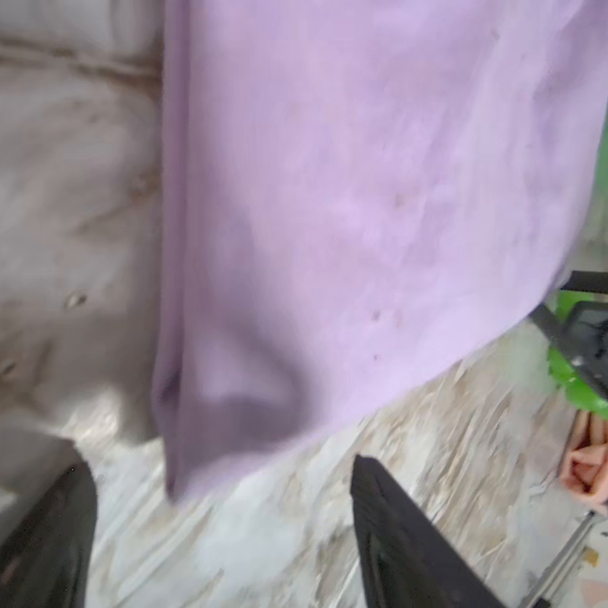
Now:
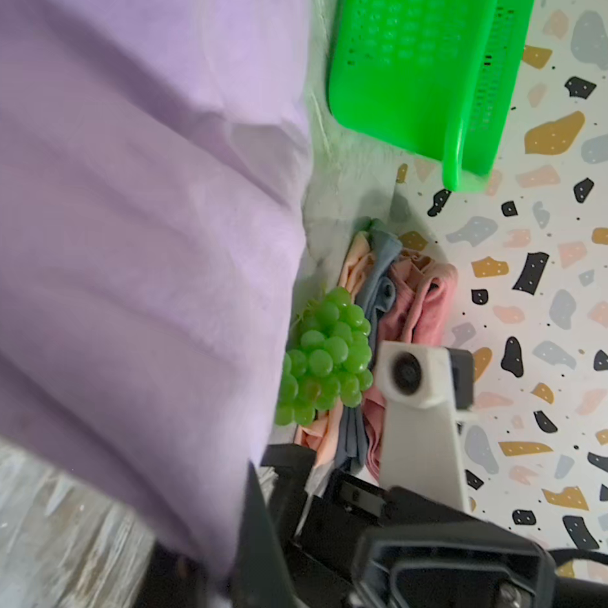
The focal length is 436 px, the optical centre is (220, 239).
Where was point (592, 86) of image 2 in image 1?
out of view
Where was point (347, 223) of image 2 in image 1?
out of view
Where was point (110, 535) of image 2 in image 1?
[467, 441]
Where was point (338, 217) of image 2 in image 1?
out of view
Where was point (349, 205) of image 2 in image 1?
out of view
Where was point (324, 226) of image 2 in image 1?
out of view
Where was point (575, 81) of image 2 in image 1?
out of view
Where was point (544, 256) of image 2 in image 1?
out of view
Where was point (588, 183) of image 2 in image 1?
out of view
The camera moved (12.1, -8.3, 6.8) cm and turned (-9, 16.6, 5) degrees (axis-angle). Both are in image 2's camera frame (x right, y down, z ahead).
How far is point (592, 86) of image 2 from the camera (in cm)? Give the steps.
Match in image 1: out of view, so can't triangulate
Estimated depth ≈ 49.2 cm
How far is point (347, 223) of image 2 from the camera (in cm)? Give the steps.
Match in image 1: out of view, so can't triangulate
Estimated depth ≈ 41.9 cm
